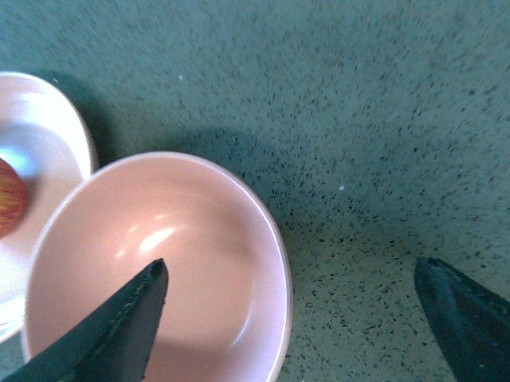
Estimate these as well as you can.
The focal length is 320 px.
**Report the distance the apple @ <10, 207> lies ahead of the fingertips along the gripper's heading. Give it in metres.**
0.098 m.

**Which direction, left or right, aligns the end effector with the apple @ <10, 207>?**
Left.

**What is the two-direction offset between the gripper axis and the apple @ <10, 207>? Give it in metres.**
Left by 0.169 m; down by 0.041 m.

